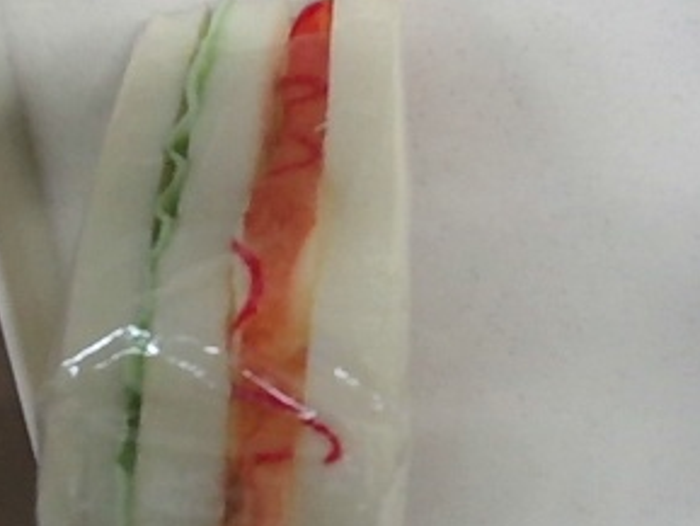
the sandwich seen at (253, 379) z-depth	0.12m
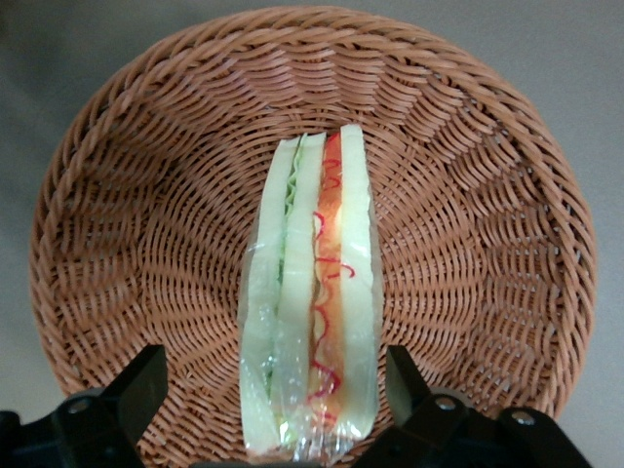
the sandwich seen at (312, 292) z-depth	0.14m
